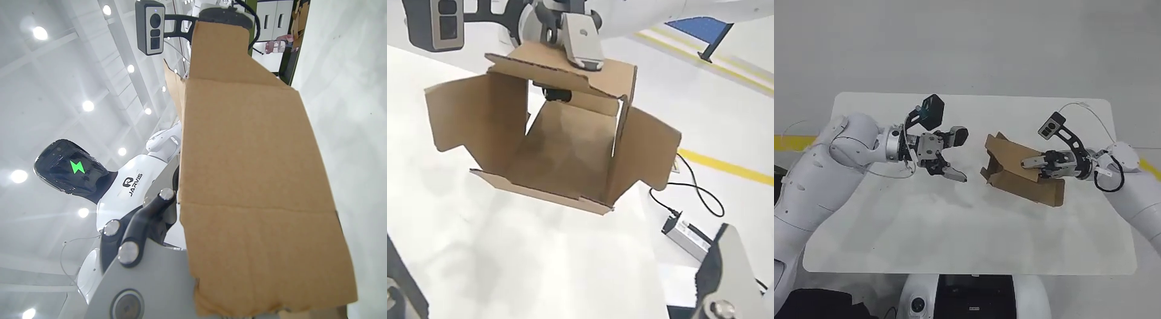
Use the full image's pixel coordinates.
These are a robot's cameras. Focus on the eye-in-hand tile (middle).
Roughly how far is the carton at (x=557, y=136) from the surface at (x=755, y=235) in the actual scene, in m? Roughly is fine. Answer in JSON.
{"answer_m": 1.77}
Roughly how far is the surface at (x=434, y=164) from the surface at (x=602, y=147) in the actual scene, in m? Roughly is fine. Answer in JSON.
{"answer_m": 0.28}
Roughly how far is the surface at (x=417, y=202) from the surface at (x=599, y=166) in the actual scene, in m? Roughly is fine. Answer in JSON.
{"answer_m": 0.27}
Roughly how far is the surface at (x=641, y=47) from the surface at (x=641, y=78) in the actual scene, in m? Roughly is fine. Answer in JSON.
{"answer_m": 0.58}
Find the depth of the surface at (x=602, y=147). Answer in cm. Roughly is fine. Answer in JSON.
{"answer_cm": 26}
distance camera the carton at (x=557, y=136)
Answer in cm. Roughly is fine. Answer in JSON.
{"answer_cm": 27}
